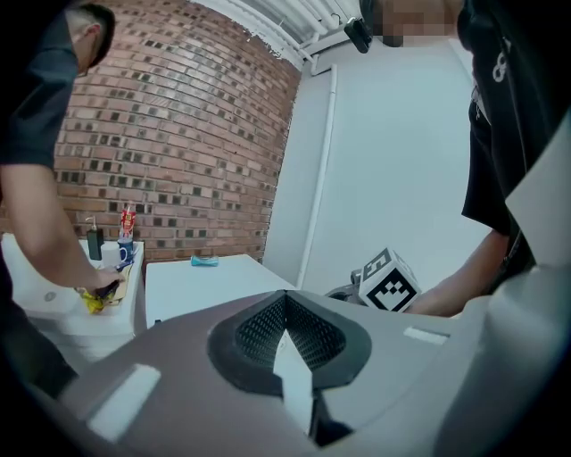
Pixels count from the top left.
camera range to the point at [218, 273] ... 595 mm
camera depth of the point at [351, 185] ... 672 mm
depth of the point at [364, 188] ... 629 mm
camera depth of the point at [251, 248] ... 1028 mm
